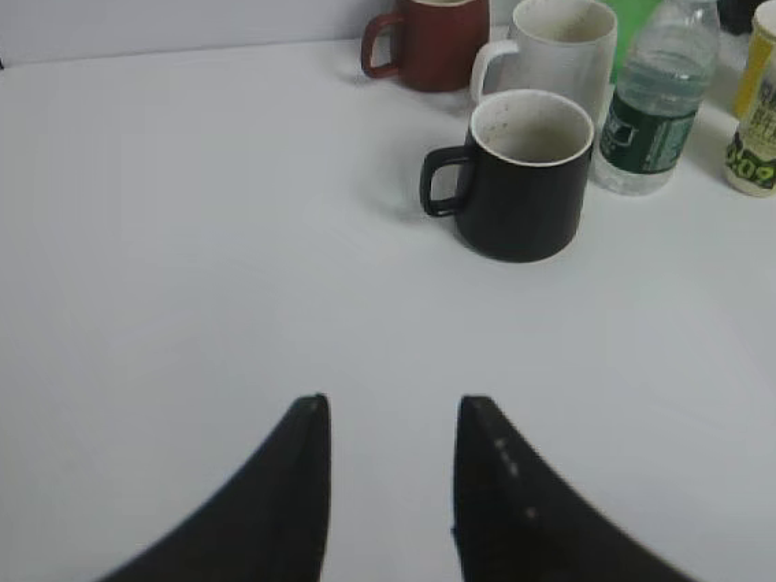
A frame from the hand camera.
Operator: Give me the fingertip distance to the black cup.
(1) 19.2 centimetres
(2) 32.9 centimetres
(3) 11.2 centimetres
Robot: (2) 32.9 centimetres
